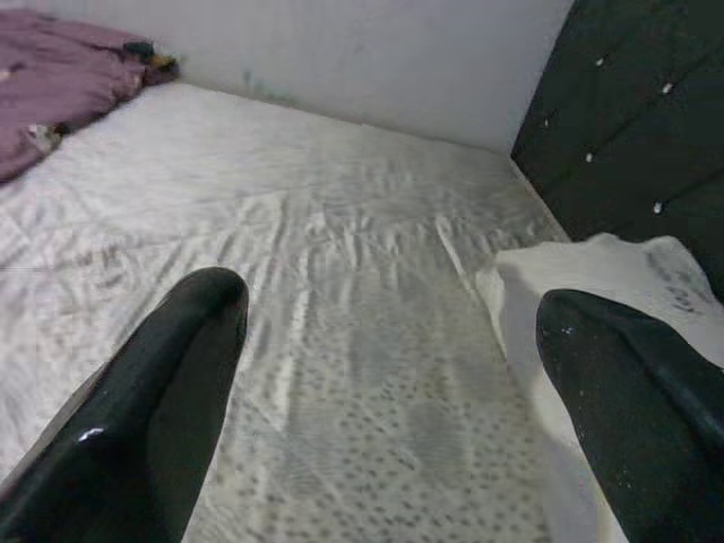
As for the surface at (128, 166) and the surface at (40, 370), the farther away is the surface at (128, 166).
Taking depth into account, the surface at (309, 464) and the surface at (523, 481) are 24.7cm apart.
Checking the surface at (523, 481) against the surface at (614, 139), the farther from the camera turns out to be the surface at (614, 139).
